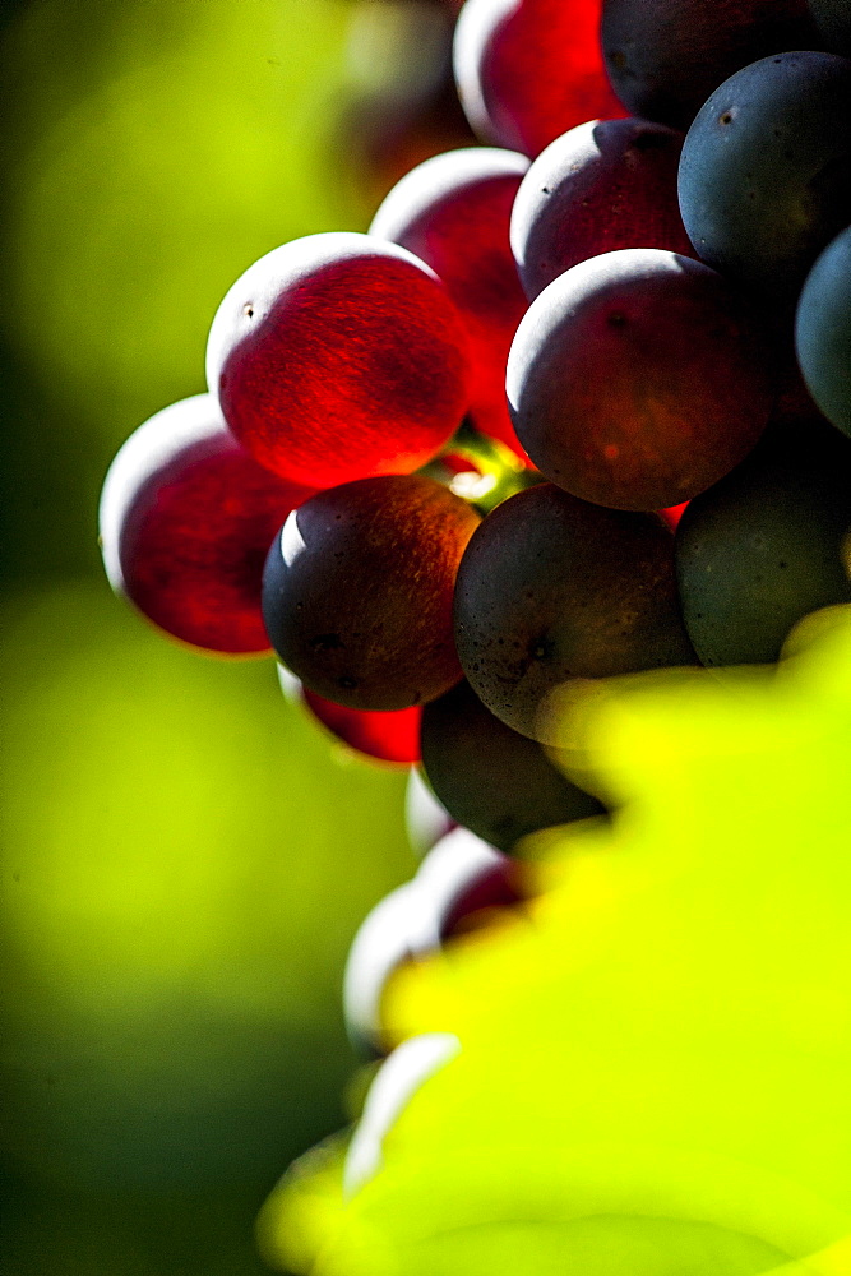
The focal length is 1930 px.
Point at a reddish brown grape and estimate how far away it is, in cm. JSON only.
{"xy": [467, 259], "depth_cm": 12.3}
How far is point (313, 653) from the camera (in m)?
0.12
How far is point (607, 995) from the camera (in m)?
0.08
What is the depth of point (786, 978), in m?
0.08
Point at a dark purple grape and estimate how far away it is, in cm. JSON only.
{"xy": [639, 379], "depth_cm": 10.0}
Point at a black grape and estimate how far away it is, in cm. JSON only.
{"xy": [562, 601], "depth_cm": 10.6}
